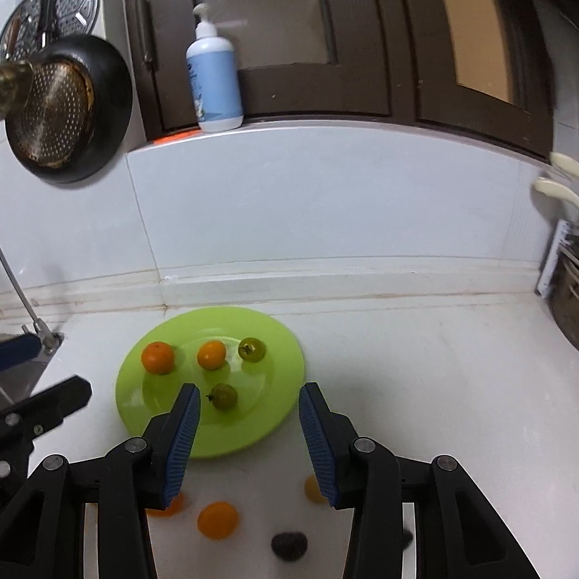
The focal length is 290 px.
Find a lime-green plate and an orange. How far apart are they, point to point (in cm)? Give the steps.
Lime-green plate: pixel (267, 387), depth ≈ 29.6 cm
Orange: pixel (157, 357), depth ≈ 31.4 cm
Gap across the image ≈ 12.6 cm
Depth gap = 31.4 − 29.6 = 1.8 cm
Total distance = √(gap across the image² + depth gap²) = √(12.6² + 1.8²) = 12.7 cm
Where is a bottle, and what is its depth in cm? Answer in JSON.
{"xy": [212, 69], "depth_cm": 24.5}
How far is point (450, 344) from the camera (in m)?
0.311
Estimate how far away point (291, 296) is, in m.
0.417
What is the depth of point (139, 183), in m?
0.337
